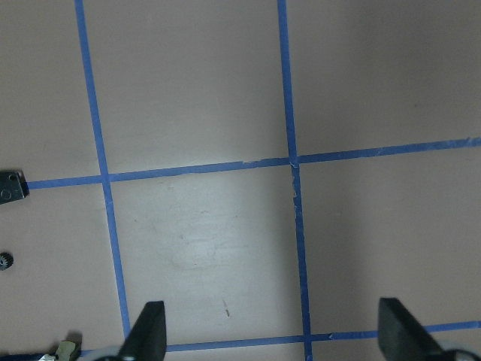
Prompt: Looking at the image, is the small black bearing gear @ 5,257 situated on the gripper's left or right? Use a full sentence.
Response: The small black bearing gear @ 5,257 lies to the gripper's left.

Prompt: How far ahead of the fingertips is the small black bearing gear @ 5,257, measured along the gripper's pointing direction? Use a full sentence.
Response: The small black bearing gear @ 5,257 lies ahead of the gripper tips, along the gripper axis, by 0.289 m.

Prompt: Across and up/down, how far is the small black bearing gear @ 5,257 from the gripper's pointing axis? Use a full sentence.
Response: The in-plane displacement from the gripper axis to the small black bearing gear @ 5,257 amounts to 0.328 m to the left and 0.076 m down.

